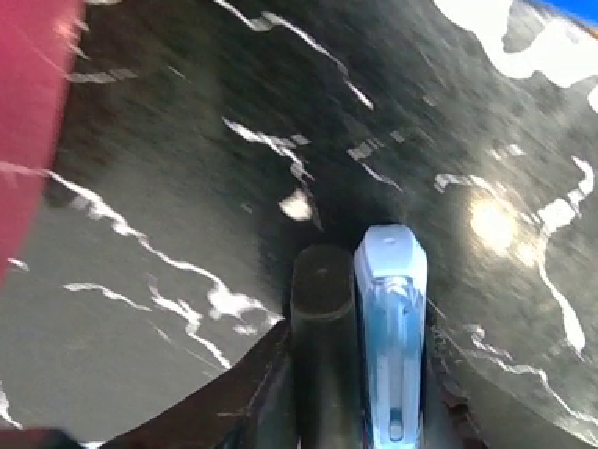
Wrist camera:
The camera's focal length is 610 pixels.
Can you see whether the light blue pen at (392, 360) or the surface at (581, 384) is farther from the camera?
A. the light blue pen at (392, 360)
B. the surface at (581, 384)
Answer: B
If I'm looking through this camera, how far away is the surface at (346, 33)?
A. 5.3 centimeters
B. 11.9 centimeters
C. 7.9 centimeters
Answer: B
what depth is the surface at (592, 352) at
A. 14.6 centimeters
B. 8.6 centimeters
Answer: A
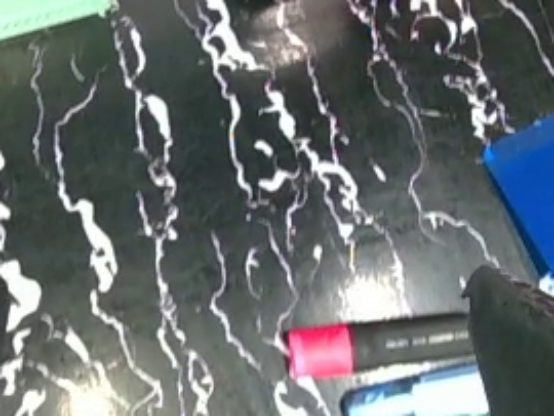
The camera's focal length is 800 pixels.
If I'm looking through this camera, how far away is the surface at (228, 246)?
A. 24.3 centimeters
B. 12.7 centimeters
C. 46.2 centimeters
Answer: C
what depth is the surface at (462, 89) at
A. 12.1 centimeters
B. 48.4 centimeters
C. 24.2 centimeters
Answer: B
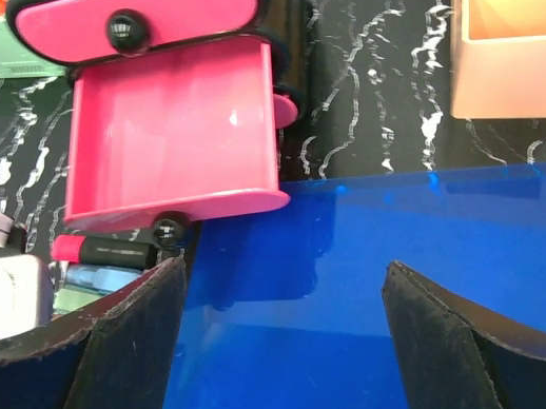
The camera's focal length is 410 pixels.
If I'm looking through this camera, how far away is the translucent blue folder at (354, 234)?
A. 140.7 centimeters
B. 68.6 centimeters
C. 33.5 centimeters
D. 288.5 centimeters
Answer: C
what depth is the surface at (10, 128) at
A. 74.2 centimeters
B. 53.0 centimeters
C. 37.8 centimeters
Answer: B
